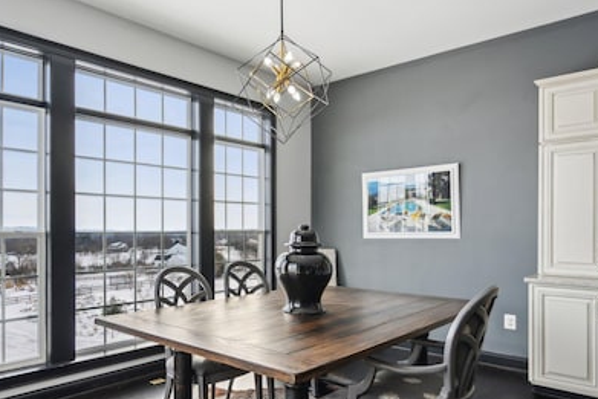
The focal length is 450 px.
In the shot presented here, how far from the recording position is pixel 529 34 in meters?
4.39

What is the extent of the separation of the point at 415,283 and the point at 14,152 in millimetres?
3917

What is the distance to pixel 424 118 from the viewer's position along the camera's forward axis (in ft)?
16.2

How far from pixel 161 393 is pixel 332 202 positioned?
10.1ft

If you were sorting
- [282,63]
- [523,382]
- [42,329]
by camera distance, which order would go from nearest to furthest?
[282,63]
[42,329]
[523,382]

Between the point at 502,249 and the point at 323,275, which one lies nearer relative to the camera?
the point at 323,275

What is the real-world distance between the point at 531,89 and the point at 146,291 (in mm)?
3832

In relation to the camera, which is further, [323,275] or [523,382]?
[523,382]

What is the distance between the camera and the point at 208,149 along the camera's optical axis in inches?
173

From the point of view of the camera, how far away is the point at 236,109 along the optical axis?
4882 mm

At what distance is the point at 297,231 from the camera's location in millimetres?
2641

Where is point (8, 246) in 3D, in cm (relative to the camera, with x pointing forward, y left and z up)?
(291, 206, -33)

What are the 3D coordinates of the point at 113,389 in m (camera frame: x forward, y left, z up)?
(3.26, 1.47, -1.50)

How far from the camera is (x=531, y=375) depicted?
357 centimetres

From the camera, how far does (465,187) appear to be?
4.64 meters

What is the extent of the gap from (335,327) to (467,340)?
0.59 meters

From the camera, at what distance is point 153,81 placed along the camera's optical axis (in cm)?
397

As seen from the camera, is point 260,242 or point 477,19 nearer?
point 477,19

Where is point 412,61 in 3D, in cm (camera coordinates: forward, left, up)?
(504, -113, 140)

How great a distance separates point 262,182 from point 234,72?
1228 mm

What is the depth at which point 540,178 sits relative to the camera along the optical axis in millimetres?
3796

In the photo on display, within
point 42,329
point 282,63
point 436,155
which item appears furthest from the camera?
point 436,155

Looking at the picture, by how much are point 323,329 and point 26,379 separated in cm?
221
